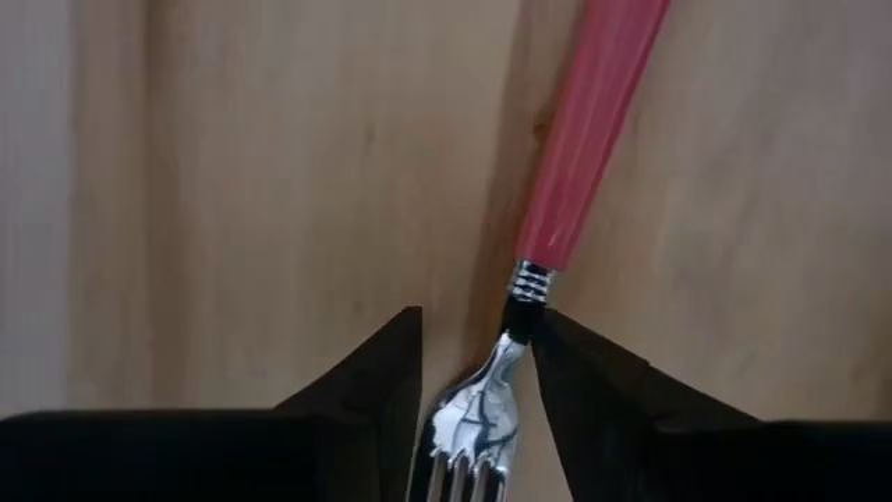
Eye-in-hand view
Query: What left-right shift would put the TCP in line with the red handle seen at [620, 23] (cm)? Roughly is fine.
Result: 3 cm to the right.
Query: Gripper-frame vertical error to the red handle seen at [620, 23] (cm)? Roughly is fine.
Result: Move 7 cm up.
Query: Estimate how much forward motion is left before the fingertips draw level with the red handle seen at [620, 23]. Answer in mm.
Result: The red handle seen at [620, 23]: 12 mm.
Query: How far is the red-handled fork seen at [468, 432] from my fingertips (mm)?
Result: It's 27 mm.
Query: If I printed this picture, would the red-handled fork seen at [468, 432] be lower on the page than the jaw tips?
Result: Yes.
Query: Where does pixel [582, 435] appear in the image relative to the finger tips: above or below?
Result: In the image, pixel [582, 435] is below the finger tips.
